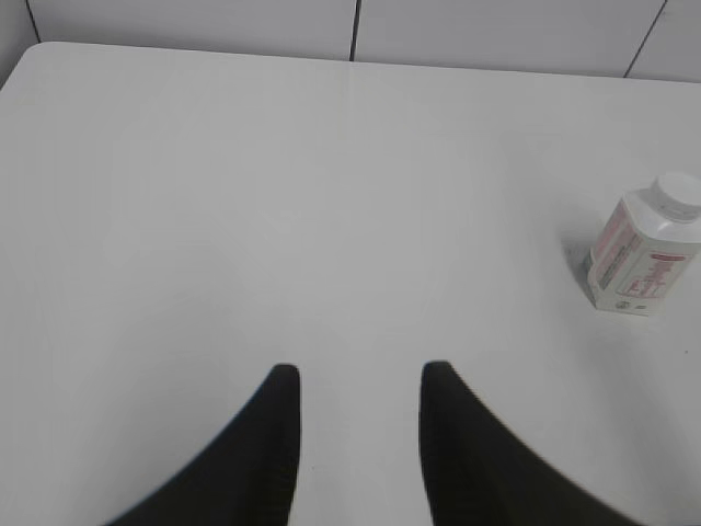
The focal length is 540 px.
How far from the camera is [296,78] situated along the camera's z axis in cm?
57.3

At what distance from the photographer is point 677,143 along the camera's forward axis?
21.56 inches

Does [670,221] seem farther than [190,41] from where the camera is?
No

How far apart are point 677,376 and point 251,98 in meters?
0.432

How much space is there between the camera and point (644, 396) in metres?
0.348

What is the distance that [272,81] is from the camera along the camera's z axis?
56.4 cm

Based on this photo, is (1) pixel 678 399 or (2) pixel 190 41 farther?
(2) pixel 190 41

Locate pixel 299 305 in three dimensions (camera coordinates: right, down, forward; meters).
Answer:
(-0.035, 0.041, 0.372)

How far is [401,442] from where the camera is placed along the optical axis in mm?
311

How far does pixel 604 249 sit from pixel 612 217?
0.024m

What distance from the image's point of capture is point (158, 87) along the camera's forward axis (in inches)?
21.19

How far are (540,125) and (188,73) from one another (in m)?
0.364

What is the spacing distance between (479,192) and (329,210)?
0.134 metres

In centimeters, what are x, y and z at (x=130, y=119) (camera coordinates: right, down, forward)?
(-20.2, -11.5, 49.9)

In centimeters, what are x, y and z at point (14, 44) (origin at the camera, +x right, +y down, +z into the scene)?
(-33.6, -20.1, 54.4)

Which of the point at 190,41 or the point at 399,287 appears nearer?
the point at 399,287

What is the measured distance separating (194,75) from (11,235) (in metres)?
0.250

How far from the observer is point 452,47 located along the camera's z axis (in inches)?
24.69

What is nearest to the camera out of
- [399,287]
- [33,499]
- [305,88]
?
[33,499]

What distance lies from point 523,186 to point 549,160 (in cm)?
5.4

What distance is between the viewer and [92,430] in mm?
305

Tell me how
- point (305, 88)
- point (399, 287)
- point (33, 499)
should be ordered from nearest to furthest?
point (33, 499) < point (399, 287) < point (305, 88)

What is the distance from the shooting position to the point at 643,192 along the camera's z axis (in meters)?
0.354
